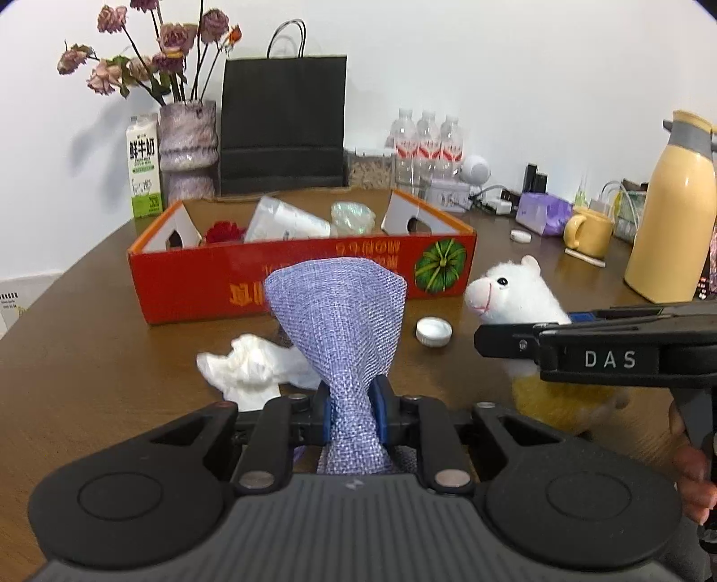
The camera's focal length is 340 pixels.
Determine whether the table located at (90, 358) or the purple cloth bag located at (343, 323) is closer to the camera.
the purple cloth bag
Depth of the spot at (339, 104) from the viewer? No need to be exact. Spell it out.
five hundred ninety-four millimetres
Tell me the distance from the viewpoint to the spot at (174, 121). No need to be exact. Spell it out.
five hundred thirty-four millimetres
